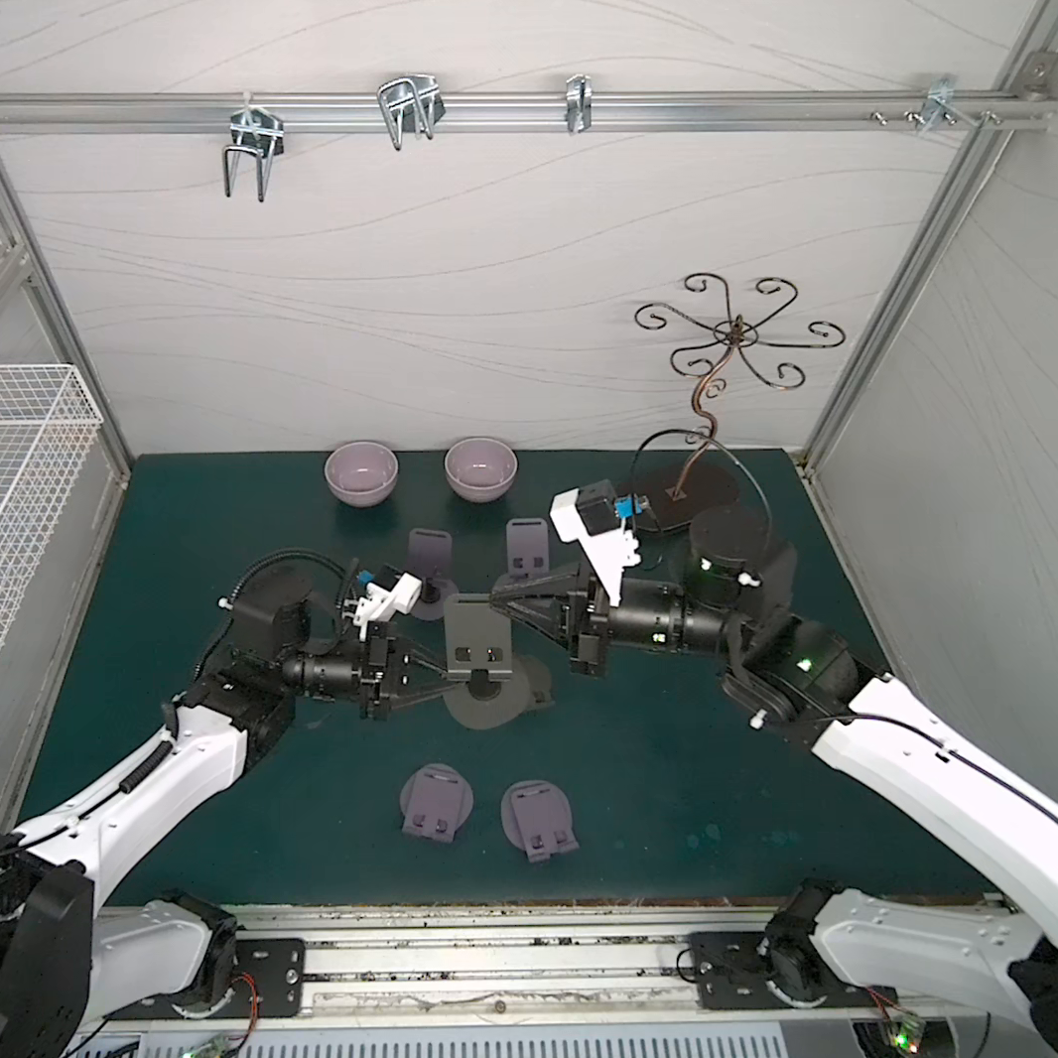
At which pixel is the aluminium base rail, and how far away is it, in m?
(373, 969), 0.764 m
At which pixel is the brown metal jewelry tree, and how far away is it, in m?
(684, 492), 1.166 m
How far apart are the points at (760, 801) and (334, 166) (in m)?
0.928
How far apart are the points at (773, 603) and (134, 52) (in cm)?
86.3
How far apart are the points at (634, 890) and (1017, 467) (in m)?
0.659
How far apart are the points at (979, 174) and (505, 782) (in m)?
0.936
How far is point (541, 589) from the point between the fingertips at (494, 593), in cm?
4.9
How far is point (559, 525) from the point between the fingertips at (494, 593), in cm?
10.4
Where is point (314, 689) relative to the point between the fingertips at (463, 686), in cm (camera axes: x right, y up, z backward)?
-14.1, 0.3, 2.7
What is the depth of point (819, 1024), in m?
0.732
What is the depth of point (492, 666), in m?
0.653
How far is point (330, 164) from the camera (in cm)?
88.9
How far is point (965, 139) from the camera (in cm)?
87.8
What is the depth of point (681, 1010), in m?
0.742
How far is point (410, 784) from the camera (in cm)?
88.2
